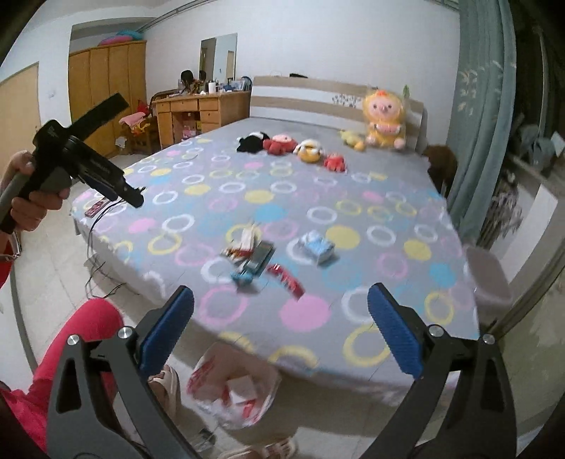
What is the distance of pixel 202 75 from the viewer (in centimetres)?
218.3

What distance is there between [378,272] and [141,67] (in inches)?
166.40

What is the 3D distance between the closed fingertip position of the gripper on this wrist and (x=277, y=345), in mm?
325

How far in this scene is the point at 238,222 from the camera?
2.259 ft

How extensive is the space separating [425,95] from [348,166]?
130.7 centimetres

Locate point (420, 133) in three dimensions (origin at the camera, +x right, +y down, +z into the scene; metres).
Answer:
(1.318, -0.887, 1.630)

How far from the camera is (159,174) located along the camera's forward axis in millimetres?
968

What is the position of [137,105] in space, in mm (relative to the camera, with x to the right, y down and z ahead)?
(-2403, -2013, 2580)

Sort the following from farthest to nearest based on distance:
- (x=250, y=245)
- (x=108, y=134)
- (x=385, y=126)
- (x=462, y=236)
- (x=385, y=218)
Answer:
(x=108, y=134) > (x=385, y=126) > (x=462, y=236) > (x=385, y=218) > (x=250, y=245)

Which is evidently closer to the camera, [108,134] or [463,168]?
[463,168]

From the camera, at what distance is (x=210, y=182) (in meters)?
0.91

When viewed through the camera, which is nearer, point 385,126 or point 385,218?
point 385,218

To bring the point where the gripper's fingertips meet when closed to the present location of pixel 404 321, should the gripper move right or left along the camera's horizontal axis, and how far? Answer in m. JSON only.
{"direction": "right", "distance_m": 0.052}

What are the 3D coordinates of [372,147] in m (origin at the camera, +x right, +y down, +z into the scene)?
(0.730, -0.638, 1.575)

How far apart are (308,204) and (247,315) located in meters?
0.49

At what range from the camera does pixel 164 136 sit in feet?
7.57

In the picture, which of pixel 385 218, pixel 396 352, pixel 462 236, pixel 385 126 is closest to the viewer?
pixel 396 352

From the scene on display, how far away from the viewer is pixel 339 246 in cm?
62.4

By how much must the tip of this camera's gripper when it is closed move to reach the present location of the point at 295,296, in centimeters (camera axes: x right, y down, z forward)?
(2.9, 12.2, 34.9)

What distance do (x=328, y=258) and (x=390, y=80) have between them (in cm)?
192.3

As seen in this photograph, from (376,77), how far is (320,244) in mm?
1909

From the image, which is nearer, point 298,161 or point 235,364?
point 235,364

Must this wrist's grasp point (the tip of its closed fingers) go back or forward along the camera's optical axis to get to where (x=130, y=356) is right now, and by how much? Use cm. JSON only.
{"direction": "back", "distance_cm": 7.6}

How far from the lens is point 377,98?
4.684ft

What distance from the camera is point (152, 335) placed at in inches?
2.67

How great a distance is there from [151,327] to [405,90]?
7.381 feet

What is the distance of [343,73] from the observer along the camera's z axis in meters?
1.66
